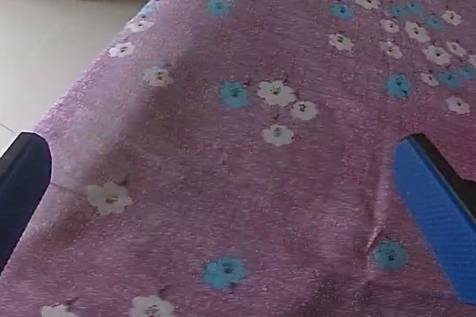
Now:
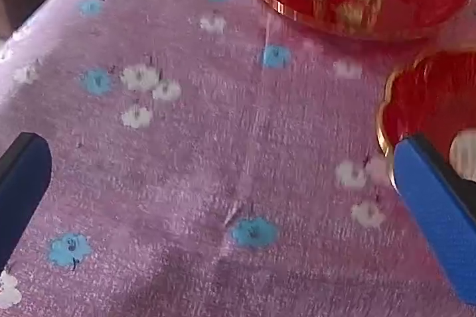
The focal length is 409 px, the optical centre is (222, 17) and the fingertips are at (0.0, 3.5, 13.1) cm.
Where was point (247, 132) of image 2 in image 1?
[380, 158]
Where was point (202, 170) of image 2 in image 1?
[344, 194]
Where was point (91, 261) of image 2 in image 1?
[248, 284]
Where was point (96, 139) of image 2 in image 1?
[240, 156]
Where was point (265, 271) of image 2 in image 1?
[401, 291]
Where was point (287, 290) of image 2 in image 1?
[414, 306]
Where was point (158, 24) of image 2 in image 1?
[288, 36]
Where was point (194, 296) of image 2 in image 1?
[341, 313]
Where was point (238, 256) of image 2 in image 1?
[382, 279]
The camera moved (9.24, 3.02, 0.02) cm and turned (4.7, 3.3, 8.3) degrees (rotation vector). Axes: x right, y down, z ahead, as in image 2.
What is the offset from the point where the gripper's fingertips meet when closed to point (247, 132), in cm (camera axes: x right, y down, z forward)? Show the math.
Match in image 1: (380, 158)
Lens distortion: too large to triangulate
Estimated depth: about 24.9 cm
Right of the camera: about 1.6 cm
Down from the camera: about 7.2 cm
Offset = (right, down, depth) - fingertips = (1.6, 7.2, 24.9) - (0.0, 3.5, 13.1) = (1.6, 3.7, 11.8) cm
Would closing now pinch that exact spot? no
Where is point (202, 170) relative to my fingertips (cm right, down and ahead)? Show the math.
Match in image 1: (344, 194)
Lens distortion: too large to triangulate
Estimated depth: about 22.6 cm
Right of the camera: about -1.2 cm
Down from the camera: about 8.9 cm
Offset = (right, down, depth) - fingertips = (-1.2, 8.9, 22.6) - (0.0, 3.5, 13.1) = (-1.2, 5.4, 9.5) cm
Would closing now pinch that exact spot? no
